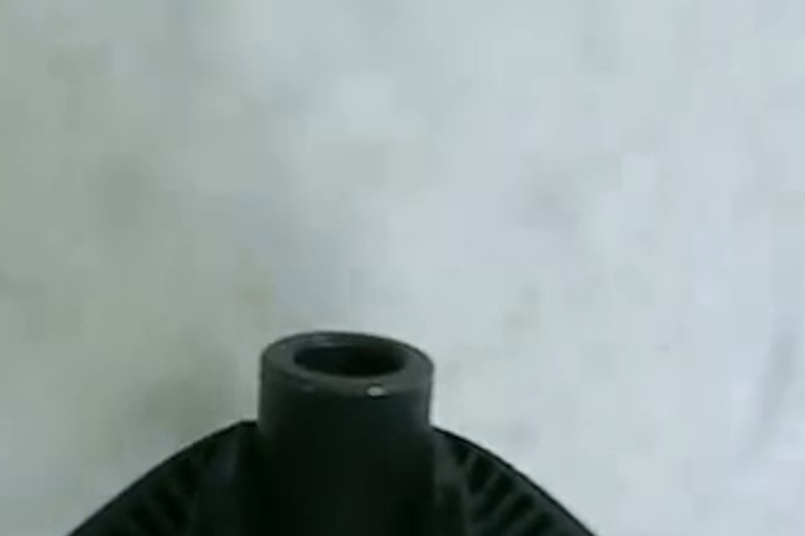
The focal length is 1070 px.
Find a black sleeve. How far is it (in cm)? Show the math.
Position in the image: (344, 532)
Edges: (260, 505), (434, 519)
Size in pixels = √((434 - 260)² + (519 - 505)²) = 175 px
Physical size ≈ 1.9 cm
Depth = focal length × physical size / size in pixels = 1070 × 1.9 / 175 = 11.6 cm
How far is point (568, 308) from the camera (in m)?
0.15
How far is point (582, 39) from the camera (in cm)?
14.7
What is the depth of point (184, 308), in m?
0.15
